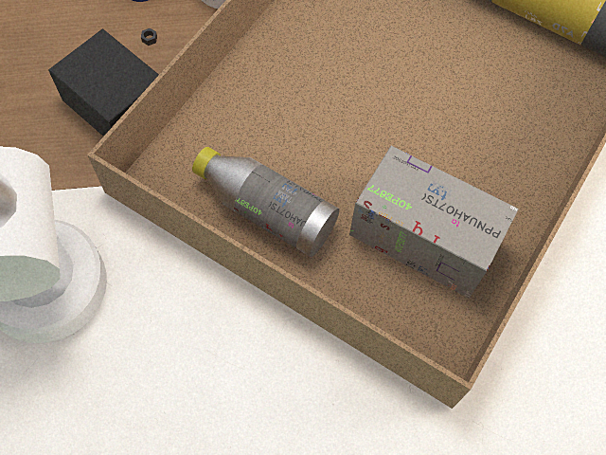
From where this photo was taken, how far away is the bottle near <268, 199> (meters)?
Approximately 0.699 m
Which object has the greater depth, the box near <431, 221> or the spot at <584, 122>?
The spot at <584, 122>
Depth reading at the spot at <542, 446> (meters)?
Approximately 0.661 m
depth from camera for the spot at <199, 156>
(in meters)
Approximately 0.729 m
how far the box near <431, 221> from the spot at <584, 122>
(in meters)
Approximately 0.255 m
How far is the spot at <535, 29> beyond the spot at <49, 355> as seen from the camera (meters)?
Approximately 0.171 m
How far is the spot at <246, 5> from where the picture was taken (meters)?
Approximately 0.812 m
